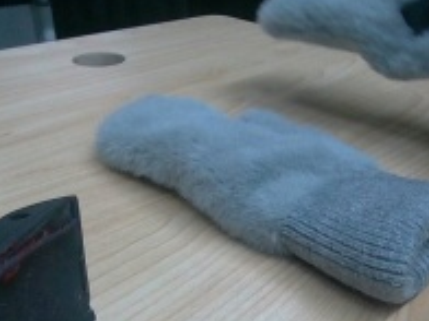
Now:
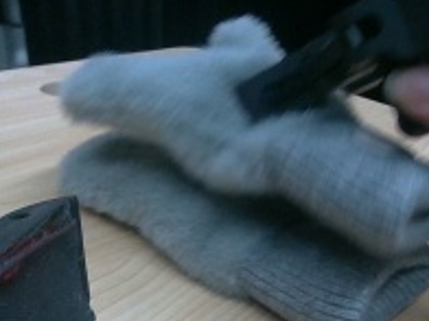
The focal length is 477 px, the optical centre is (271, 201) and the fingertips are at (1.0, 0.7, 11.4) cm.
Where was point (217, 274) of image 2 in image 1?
[259, 232]
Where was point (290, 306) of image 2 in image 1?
[334, 261]
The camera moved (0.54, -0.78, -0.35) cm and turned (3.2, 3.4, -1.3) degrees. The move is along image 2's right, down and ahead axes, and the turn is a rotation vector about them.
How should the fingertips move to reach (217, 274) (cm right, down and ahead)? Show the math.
In image 1: (259, 232)
Lens distortion: small
With the camera's turn undone = (259, 232) rotated by (-3.2, -3.4, 1.3) degrees = (229, 258)
Disparity in y = 258 - 274 = -16 px
Pixels from centre = 258 - 201 = 57 px
Depth = (focal length · move down - pixels from centre · move ahead) / disparity = (477 · (-0.78) - 57 · (-0.35)) / (-16) = (-372.06 - (-19.95)) / (-16) = -352.11 / (-16) = 22.0 cm
Right of the camera = (x - centre x) · depth / focal length = (217 - 271) · 22.0 / 477 = -2.5 cm
Down from the camera = (y - centre y) · depth / focal length = (274 - 201) · 22.0 / 477 = 3.4 cm
Offset = (right, down, depth) - fingertips = (-2.5, 3.4, 22.0) - (1.0, 0.7, 11.4) = (-3.5, 2.7, 10.6) cm
Between the fingers? no
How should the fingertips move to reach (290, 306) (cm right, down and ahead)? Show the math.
In image 1: (334, 261)
Lens distortion: small
With the camera's turn undone = (334, 261) rotated by (-3.2, -3.4, 1.3) degrees = (304, 289)
Disparity in y = 289 - 306 = -17 px
Pixels from centre = 289 - 201 = 88 px
Depth = (focal length · move down - pixels from centre · move ahead) / disparity = (477 · (-0.78) - 88 · (-0.35)) / (-17) = (-372.06 - (-30.8)) / (-17) = -341.26 / (-17) = 20.1 cm
Right of the camera = (x - centre x) · depth / focal length = (290 - 271) · 20.1 / 477 = 0.8 cm
Down from the camera = (y - centre y) · depth / focal length = (306 - 201) · 20.1 / 477 = 4.4 cm
Offset = (right, down, depth) - fingertips = (0.8, 4.4, 20.1) - (1.0, 0.7, 11.4) = (-0.2, 3.7, 8.7) cm
Between the fingers? no
